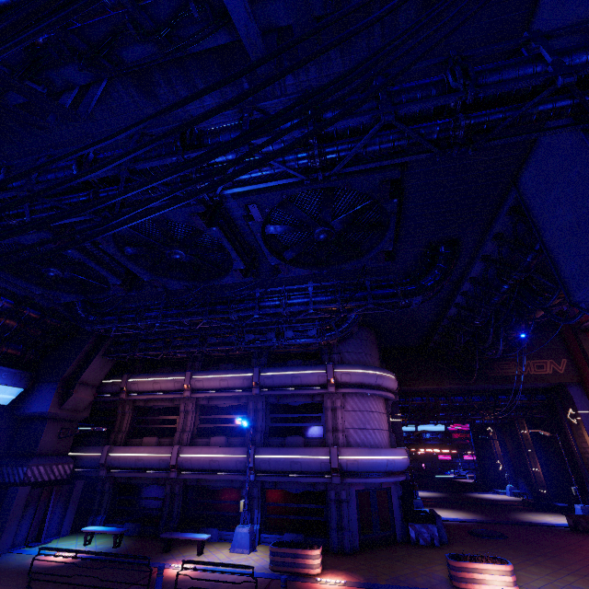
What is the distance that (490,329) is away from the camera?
663 inches

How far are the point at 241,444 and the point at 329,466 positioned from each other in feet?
18.9

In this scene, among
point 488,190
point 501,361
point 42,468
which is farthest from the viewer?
point 501,361

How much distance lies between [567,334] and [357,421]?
1944cm

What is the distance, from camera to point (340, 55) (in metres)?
6.80

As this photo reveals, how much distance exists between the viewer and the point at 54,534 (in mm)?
16812

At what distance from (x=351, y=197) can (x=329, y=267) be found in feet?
12.0

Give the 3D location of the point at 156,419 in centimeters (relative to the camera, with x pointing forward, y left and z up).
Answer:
(2075, 969, -879)

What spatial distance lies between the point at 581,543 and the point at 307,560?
16.4 m

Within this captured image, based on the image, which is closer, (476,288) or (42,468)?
(476,288)

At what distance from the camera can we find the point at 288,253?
12.0 metres

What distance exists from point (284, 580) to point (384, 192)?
12308 millimetres

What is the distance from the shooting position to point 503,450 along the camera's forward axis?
35500 mm

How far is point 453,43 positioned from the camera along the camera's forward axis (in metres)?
6.59

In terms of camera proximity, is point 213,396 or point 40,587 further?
point 213,396

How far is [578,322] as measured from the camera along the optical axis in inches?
884

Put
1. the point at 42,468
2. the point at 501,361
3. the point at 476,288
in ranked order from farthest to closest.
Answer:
the point at 501,361, the point at 42,468, the point at 476,288

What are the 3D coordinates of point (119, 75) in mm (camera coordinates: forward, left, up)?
(7195, 4283, 5340)

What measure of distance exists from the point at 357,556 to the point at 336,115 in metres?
19.0

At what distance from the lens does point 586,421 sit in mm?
21484

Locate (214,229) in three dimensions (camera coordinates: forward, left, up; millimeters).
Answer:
(10406, 2813, 2293)

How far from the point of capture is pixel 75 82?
6977mm

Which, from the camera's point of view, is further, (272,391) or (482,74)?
(272,391)
